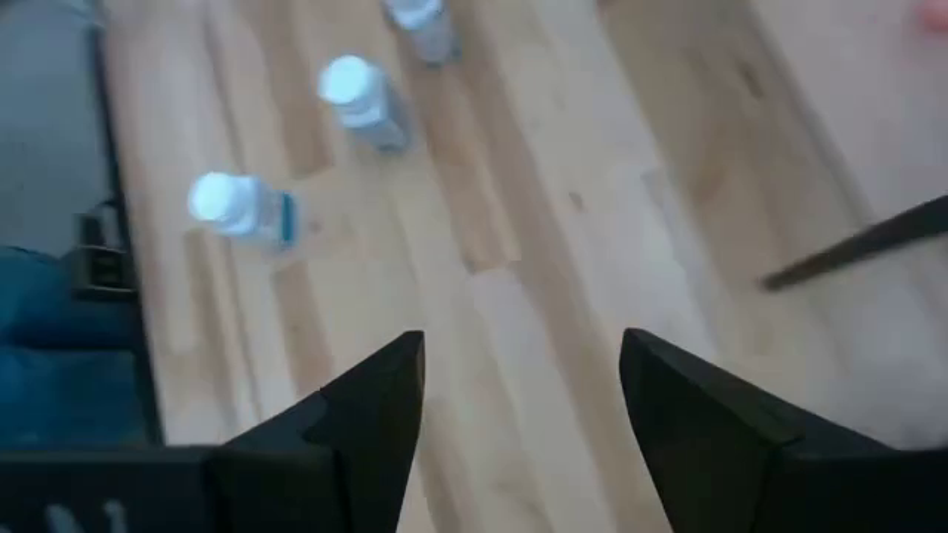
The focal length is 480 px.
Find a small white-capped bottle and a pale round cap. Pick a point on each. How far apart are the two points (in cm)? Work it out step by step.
Small white-capped bottle: pixel (360, 95), depth: about 35.6 cm
Pale round cap: pixel (215, 199), depth: about 36.9 cm
Offset in the image plane: about 13.8 cm
Depth offset = 36.9 - 35.6 = 1.3 cm
Distance = sqrt(offset in the image plane^2 + depth offset^2) = sqrt(13.8^2 + 1.3^2) = 13.9 cm
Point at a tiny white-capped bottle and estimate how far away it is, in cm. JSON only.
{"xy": [433, 24], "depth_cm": 38.5}
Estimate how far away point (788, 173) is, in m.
0.351
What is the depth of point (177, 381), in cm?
44.5
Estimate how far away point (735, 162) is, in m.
0.362
